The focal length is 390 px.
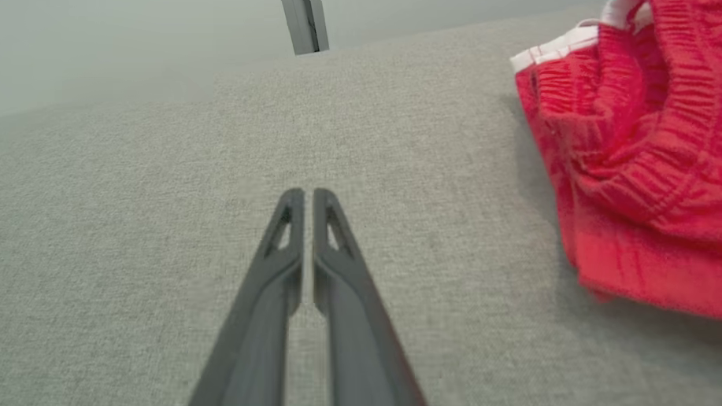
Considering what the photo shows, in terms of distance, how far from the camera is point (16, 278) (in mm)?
191

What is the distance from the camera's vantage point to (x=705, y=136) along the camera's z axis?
13.5 centimetres

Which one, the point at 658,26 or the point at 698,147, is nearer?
the point at 698,147

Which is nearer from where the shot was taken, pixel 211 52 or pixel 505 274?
pixel 505 274

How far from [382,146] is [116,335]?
0.552 feet

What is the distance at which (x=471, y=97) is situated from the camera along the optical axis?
0.260 metres

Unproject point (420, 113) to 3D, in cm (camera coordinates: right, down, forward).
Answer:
(3.9, -5.8, 25.4)

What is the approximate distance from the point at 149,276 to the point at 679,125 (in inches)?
8.77

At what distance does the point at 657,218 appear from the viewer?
0.132 m

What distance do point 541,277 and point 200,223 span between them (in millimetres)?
165

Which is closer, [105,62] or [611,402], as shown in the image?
[611,402]

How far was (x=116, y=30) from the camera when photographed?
24.13 inches

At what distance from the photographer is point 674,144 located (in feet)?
0.433

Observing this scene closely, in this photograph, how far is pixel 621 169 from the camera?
0.444ft

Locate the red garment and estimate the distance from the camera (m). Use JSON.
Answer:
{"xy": [675, 137], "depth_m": 0.133}

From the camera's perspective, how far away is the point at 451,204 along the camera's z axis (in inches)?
7.63

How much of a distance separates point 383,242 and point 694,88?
0.412 ft

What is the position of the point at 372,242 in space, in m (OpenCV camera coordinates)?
(0.005, 0.018, 0.182)
